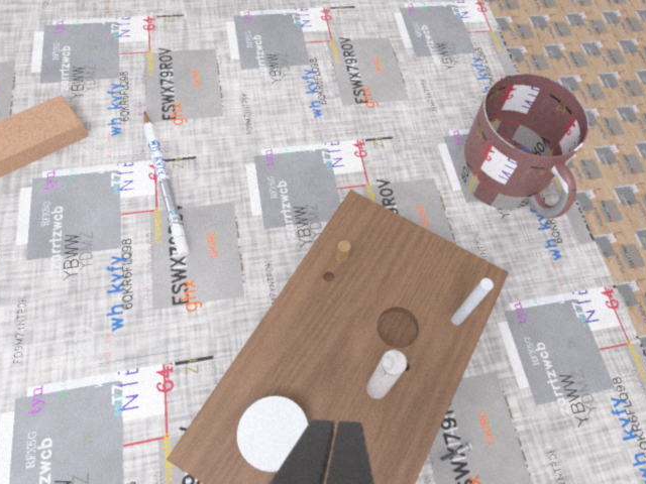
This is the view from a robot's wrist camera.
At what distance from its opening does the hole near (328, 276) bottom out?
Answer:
6 mm
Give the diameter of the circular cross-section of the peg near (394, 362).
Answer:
12 mm
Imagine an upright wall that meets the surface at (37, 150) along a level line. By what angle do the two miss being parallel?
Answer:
0 deg
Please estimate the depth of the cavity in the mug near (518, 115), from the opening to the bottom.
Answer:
73 mm
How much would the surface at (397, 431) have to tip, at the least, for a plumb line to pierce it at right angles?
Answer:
0 deg
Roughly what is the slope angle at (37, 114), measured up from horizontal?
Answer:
0 deg
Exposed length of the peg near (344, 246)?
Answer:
17 mm
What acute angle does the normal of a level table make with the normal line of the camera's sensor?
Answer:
27 deg
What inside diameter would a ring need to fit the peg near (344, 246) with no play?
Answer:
8 mm
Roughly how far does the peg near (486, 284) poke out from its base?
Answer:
62 mm
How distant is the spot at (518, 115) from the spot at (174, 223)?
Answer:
292 mm
